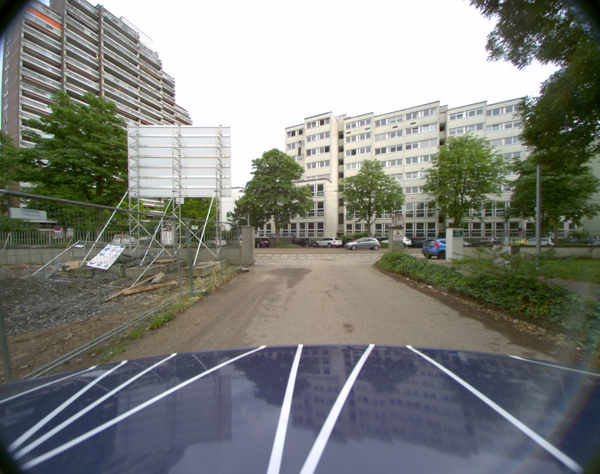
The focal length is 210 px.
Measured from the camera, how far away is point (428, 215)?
131ft

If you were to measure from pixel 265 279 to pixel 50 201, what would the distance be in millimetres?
38926

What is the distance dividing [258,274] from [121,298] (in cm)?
447

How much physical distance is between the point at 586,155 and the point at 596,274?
449 centimetres

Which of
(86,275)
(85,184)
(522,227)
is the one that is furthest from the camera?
(522,227)

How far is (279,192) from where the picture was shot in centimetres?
2808

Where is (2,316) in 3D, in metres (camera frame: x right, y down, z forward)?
(-5.62, 1.44, 3.96)

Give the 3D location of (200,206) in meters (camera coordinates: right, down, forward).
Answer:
(-14.74, -4.84, 30.93)

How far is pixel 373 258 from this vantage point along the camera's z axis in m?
16.1

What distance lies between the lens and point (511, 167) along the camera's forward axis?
16640 mm

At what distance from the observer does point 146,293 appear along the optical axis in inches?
239

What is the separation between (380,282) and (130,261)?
9.29 metres

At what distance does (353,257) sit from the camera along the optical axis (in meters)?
16.6

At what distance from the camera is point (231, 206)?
4529 centimetres

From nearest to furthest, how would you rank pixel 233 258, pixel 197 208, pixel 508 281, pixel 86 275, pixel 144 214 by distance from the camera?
pixel 508 281
pixel 86 275
pixel 233 258
pixel 197 208
pixel 144 214

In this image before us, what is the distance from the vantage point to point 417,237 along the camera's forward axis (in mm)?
37893

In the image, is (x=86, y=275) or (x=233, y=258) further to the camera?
(x=233, y=258)

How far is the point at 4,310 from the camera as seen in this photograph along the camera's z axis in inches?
163

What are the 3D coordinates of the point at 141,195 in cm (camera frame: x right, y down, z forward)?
(-770, -212, 1018)

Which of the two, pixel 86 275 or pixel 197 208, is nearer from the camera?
pixel 86 275

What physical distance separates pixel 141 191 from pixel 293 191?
2076cm

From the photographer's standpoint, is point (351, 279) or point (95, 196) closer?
point (351, 279)

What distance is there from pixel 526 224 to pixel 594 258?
4835 centimetres
